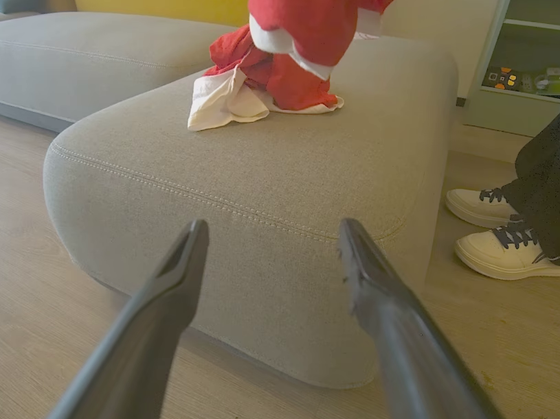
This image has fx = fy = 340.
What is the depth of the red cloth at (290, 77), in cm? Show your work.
Actual span ≈ 19.2 cm
Opposite edges: (211, 44), (336, 97)
Span in the image = √((336 − 211)² + (97 − 44)²) = 136 px
Distance from the camera = focal length × actual span ÷ span in the image = 340 × 19.2 ÷ 136 = 48.0 cm
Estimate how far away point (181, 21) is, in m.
1.202
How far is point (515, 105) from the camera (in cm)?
137.8
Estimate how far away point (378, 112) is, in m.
0.528
